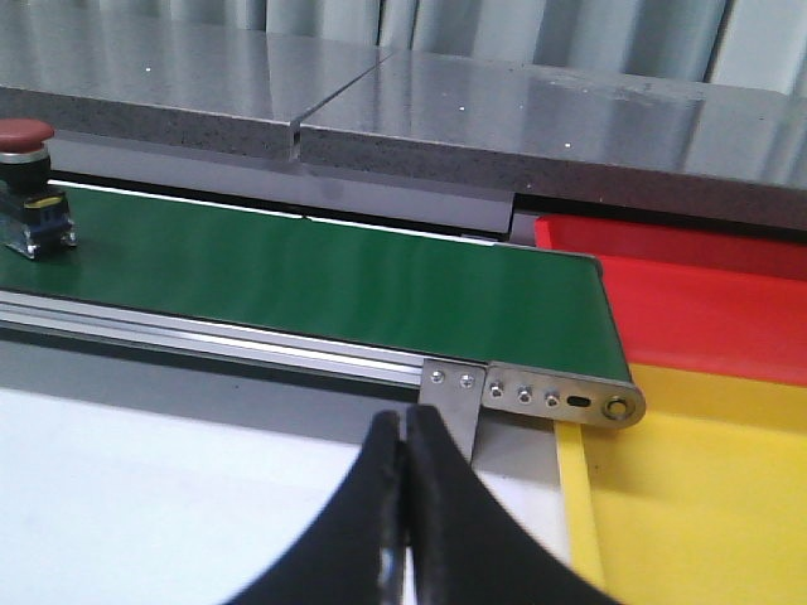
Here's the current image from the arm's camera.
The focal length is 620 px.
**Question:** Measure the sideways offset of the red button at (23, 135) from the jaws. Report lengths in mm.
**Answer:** Laterally, the red button at (23, 135) lies away from the gripper tips by 216 mm left.

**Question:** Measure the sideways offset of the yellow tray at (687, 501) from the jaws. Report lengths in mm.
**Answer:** Laterally, the yellow tray at (687, 501) lies away from the gripper tips by 151 mm right.

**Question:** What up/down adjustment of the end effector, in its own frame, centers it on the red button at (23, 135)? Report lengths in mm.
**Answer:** The TCP, moving up or down in the tool frame to center on the red button at (23, 135), needs to go 28 mm up.

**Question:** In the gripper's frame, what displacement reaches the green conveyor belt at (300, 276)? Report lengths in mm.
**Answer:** Measured from the fingertips in the gripper's own frame, the green conveyor belt at (300, 276) lies 66 mm left, 58 mm down and 266 mm forward.

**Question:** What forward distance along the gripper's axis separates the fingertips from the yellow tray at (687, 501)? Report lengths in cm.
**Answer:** To be level with the yellow tray at (687, 501), the gripper must still advance 17.9 cm.

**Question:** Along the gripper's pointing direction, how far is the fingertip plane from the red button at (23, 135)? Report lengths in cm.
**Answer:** The remaining forward travel before the fingers are even with the red button at (23, 135) is 25.9 cm.

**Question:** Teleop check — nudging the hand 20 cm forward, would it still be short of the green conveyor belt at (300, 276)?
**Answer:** yes

